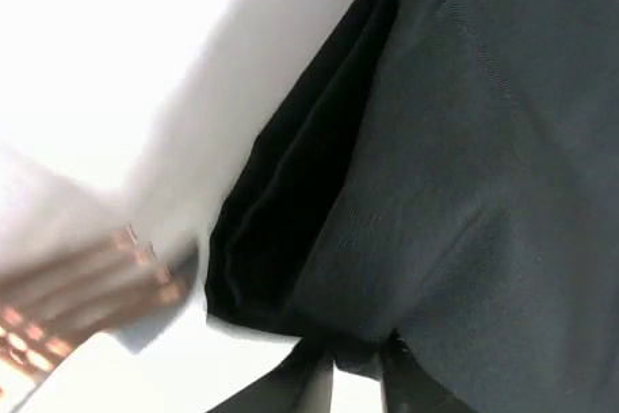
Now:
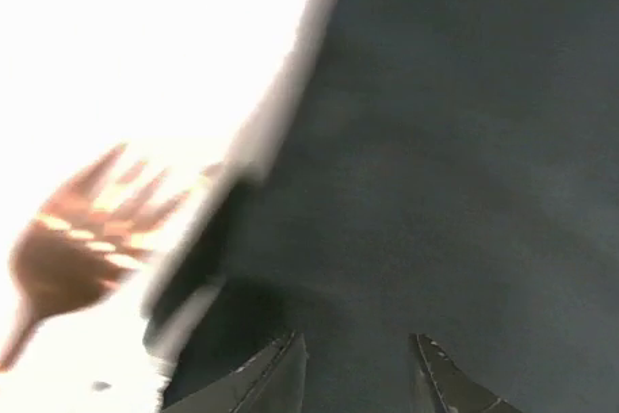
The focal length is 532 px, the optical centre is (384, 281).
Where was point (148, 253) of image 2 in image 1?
moved
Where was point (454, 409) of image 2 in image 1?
on the gripper
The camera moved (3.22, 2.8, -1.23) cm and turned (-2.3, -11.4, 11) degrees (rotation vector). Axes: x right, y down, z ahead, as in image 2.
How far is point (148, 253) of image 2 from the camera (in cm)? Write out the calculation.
Match in image 1: it moved, so can't triangulate
Depth by eye ≈ 16.0 cm
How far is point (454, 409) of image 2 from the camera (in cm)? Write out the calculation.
Match in image 1: it moves with the camera, so can't triangulate
Depth by eye ≈ 8.9 cm
